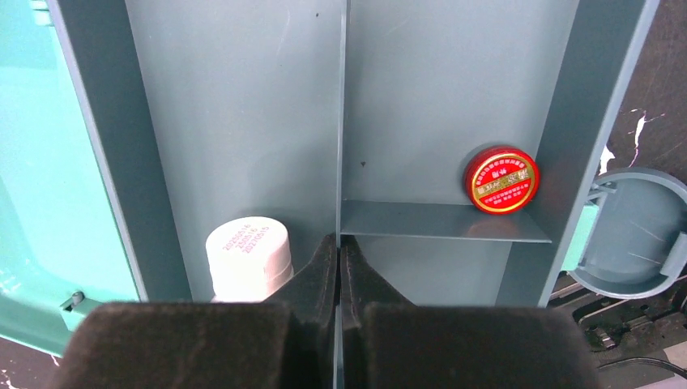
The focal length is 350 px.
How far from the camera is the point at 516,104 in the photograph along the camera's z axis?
0.418ft

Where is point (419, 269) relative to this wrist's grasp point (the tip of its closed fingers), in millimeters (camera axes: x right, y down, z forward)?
(36, 14, 11)

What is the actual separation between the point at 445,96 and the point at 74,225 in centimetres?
21.3

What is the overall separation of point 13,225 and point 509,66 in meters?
0.281

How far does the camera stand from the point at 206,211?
0.150 m

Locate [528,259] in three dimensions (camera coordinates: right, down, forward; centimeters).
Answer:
(7.4, 2.5, 13.9)

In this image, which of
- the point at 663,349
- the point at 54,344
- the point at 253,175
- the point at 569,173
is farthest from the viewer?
the point at 663,349

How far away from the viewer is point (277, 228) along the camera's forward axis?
0.444 feet

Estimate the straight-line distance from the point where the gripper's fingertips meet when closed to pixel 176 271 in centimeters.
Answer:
7.6

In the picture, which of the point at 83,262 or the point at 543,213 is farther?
the point at 83,262

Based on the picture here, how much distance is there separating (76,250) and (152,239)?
0.354 feet

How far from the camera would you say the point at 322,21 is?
11.7 centimetres

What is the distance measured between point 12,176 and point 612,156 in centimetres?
36.8

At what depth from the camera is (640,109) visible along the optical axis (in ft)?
0.716

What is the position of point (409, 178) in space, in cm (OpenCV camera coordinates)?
(2.6, -0.8, 14.2)

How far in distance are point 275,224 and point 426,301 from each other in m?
0.084

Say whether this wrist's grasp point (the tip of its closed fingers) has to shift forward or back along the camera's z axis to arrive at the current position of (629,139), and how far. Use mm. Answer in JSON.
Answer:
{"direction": "forward", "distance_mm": 78}

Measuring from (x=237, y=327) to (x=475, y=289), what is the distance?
0.154m

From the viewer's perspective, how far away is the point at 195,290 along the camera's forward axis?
0.170 m

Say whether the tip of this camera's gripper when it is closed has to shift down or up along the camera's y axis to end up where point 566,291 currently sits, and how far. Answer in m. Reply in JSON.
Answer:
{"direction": "down", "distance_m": 0.058}

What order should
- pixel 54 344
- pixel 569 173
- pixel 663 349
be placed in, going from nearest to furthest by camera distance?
pixel 569 173, pixel 54 344, pixel 663 349

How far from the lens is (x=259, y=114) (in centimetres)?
13.2

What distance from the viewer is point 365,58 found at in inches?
4.82

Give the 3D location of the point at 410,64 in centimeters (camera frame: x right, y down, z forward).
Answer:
(2.3, -4.7, 12.2)

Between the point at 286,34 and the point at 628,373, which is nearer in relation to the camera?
the point at 286,34

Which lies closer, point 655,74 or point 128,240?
point 128,240

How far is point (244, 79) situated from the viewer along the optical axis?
12.7 centimetres
